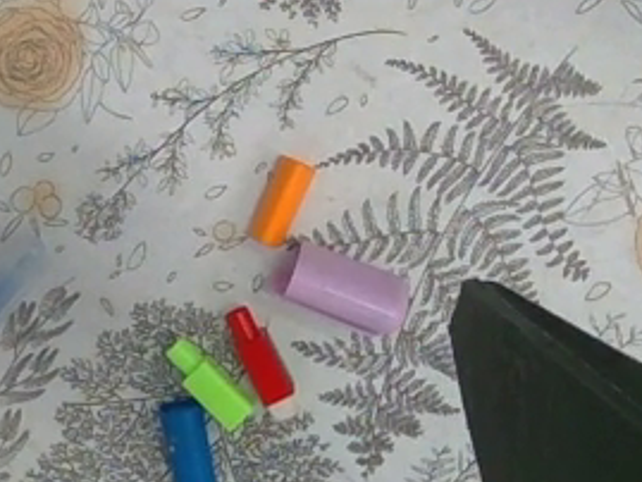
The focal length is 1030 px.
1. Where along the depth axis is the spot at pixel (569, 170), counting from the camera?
362 millimeters
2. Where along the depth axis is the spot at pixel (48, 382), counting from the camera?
366 millimeters
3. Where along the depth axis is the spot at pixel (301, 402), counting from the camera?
370 millimeters
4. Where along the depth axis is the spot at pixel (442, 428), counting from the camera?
372 millimeters
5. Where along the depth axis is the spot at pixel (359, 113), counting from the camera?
357 millimeters
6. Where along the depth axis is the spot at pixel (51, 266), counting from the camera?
360 millimeters
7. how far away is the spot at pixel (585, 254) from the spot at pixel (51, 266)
186 millimeters
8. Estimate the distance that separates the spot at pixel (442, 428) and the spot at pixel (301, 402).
50 millimeters
